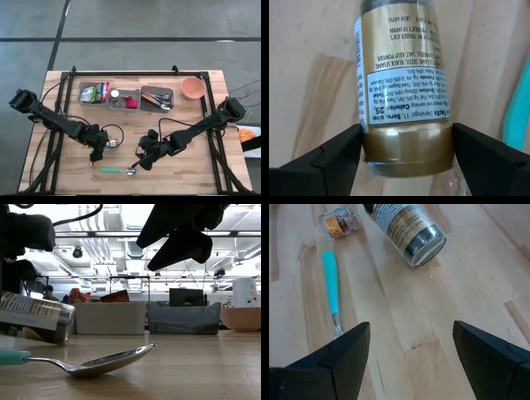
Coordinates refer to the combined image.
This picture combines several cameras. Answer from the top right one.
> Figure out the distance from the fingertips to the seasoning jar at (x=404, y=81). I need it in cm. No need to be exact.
~3 centimetres.
